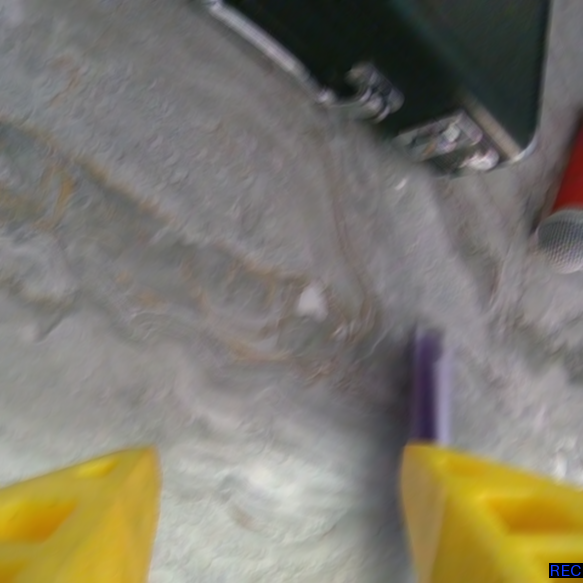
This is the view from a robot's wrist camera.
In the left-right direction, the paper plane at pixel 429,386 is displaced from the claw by 10.3 cm to the right.
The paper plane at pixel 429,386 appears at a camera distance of 32.1 cm.
